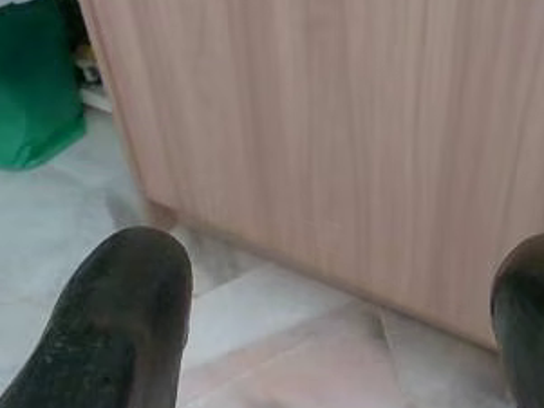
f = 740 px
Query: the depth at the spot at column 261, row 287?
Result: 102.6 centimeters
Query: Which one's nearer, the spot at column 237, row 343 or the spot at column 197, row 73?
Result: the spot at column 197, row 73
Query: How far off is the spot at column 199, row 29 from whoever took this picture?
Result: 77.5 centimeters
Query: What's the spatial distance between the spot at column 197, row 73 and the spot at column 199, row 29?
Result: 5.9 centimeters
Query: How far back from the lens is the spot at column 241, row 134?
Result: 84.5 centimeters
